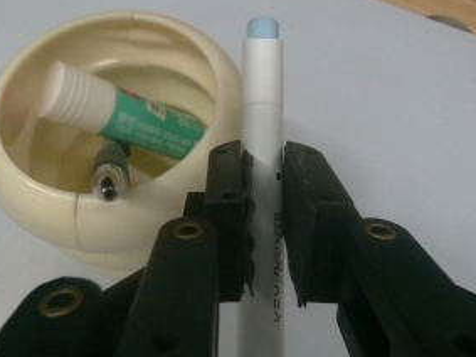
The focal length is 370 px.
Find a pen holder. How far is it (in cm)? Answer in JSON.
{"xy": [138, 49], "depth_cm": 17.0}
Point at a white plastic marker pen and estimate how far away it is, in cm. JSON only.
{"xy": [263, 90], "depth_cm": 9.7}
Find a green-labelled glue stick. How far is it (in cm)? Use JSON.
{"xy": [84, 103], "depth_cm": 15.4}
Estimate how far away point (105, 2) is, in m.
0.294
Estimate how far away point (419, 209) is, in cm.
21.4
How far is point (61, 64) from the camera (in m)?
0.151
